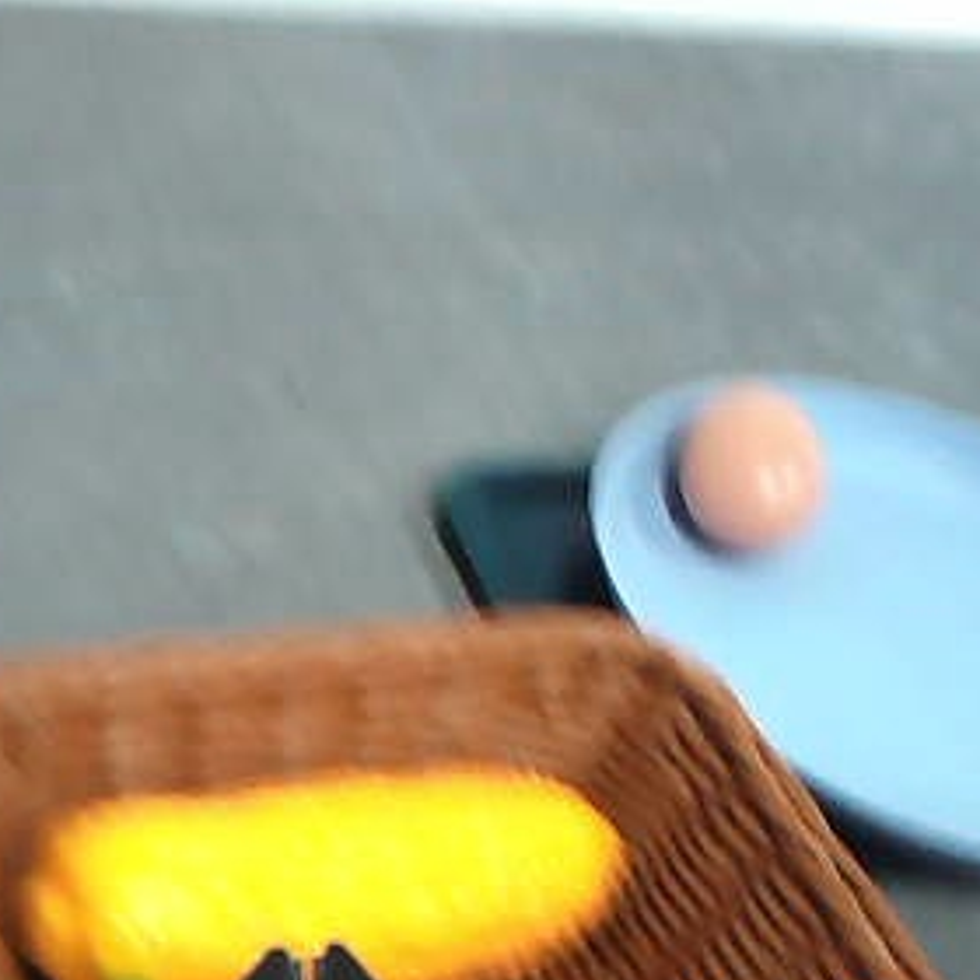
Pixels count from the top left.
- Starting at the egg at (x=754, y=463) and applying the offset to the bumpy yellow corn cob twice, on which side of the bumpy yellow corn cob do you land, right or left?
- Left.
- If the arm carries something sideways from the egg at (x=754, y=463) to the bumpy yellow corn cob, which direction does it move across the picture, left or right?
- Left.
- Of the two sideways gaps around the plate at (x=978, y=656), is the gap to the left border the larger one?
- Yes.
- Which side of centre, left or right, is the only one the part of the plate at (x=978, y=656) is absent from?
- Left.
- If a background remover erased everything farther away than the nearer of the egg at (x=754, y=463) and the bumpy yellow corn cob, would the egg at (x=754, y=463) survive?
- No.
